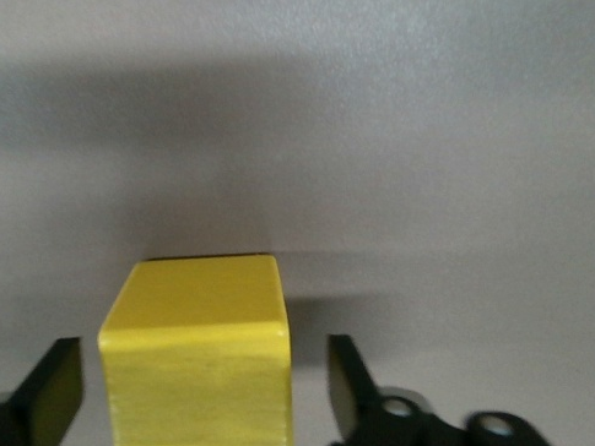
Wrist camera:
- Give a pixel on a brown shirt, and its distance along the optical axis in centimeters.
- not in the image
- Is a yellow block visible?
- yep
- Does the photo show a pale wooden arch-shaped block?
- nope
